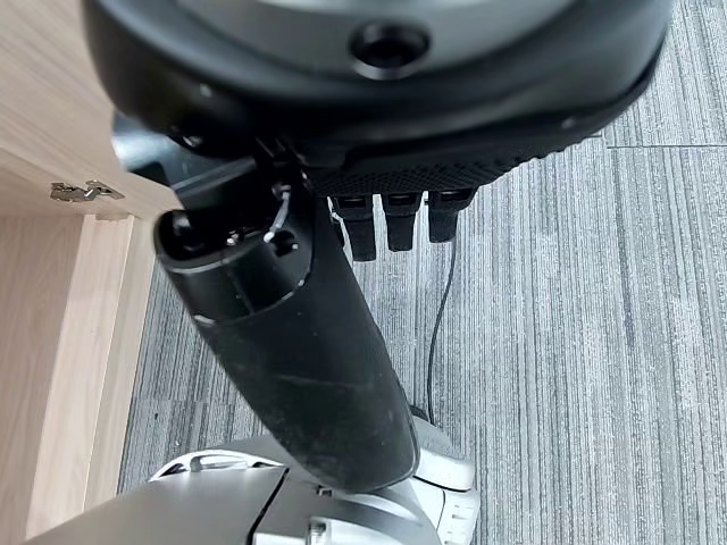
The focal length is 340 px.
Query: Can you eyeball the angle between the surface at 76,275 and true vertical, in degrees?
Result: 89 degrees
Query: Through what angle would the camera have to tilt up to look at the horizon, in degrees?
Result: 73 degrees
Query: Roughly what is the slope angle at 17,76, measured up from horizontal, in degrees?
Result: 90 degrees
